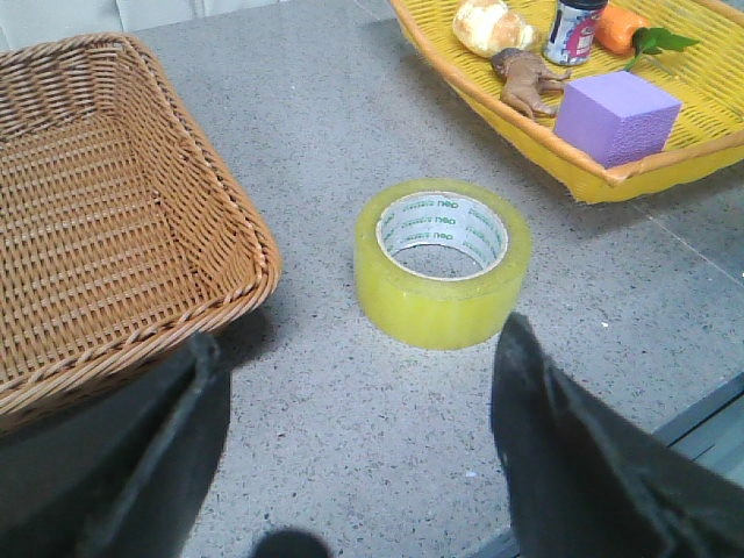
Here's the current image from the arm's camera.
Input: Which way should the wrist shift in the image, right or left, to go from hovering above the purple block @ (616, 116) to hovering above the yellow tape roll?
Output: left
Input: If the yellow tape roll tows the purple block @ (616, 116) behind it, which way is the pair heading in the image, left or right?
Output: left
